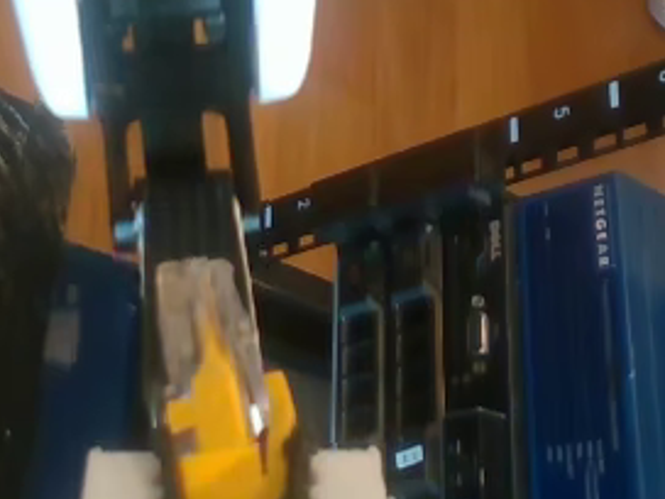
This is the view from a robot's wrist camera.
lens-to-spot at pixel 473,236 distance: 0.565 meters.
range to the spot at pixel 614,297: 0.524 meters.
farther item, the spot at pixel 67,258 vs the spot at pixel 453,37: The spot at pixel 453,37.
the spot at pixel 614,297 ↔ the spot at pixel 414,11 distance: 1.870 meters.
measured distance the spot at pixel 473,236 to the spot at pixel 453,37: 1.886 meters.
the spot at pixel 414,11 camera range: 2.352 meters.
